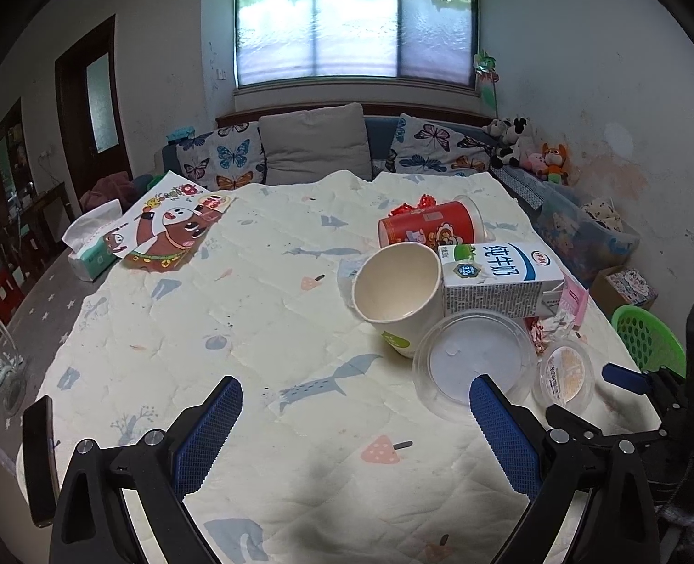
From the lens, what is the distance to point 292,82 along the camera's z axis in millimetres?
1861

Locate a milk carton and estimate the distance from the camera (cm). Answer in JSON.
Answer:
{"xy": [499, 276], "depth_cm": 19.9}

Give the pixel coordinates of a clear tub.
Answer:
(474, 361)

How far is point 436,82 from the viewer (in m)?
1.87

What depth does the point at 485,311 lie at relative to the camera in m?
0.18

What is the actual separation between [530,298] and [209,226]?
49.7 centimetres

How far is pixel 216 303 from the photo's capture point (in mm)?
311

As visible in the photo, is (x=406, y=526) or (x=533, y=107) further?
(x=533, y=107)

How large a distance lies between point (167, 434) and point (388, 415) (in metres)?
0.17

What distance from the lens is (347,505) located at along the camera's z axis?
147 millimetres

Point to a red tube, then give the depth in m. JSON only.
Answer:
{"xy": [430, 225], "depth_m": 0.308}

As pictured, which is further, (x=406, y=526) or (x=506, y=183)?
(x=506, y=183)

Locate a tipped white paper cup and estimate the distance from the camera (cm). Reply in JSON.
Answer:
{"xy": [397, 289], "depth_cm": 22.7}

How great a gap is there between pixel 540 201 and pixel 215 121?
208.8cm

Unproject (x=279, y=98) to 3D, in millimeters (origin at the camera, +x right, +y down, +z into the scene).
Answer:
(-560, -1510, 1920)

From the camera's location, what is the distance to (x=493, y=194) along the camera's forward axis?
21.46 inches

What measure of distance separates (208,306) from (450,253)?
10.66 inches

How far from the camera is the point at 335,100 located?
1943mm

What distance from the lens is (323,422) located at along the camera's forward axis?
7.85 inches

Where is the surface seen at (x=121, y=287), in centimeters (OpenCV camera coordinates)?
(-35.5, 0.3, 34.1)

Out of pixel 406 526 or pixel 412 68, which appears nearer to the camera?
pixel 406 526

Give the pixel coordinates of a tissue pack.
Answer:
(90, 247)

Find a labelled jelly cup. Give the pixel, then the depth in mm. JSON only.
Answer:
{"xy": [567, 372], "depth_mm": 186}
